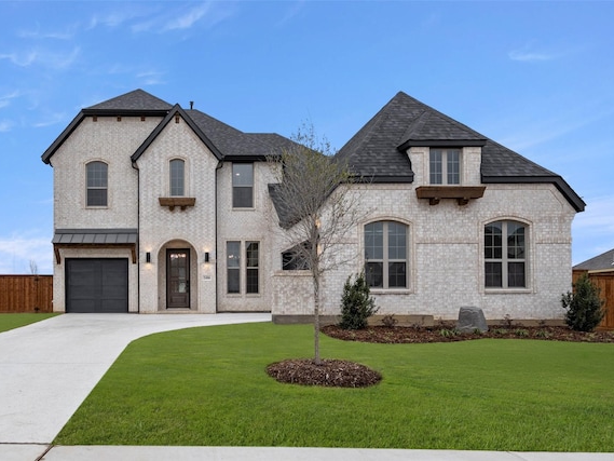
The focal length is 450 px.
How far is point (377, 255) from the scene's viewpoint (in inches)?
619

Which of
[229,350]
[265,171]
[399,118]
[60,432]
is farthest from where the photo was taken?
[265,171]

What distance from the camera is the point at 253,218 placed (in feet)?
70.1

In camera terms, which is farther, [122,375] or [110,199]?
[110,199]

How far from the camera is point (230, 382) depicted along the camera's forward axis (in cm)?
733

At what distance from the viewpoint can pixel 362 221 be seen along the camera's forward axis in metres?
15.5

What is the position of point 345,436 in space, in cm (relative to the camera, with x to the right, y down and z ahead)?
(44, 236, 520)

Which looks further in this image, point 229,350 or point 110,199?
point 110,199

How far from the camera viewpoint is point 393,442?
5.09 meters

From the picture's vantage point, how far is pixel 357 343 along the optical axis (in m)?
11.7

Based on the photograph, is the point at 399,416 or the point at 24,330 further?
the point at 24,330

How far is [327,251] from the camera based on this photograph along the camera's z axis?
15.4 metres

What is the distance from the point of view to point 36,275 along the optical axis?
837 inches

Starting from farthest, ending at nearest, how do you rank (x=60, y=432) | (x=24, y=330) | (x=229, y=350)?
(x=24, y=330) → (x=229, y=350) → (x=60, y=432)

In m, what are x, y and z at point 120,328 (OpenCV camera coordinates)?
(-6.12, 3.22, 14.92)

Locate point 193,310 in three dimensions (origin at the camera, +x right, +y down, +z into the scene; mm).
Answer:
(-5210, 3671, 20913)

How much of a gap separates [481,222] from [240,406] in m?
12.1

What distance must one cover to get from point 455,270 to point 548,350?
4.72m

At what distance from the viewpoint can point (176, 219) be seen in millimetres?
20476

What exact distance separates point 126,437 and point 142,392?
5.70 feet

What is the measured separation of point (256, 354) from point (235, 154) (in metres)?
13.0

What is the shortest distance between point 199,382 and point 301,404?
200 cm

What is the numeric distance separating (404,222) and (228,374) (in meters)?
9.43
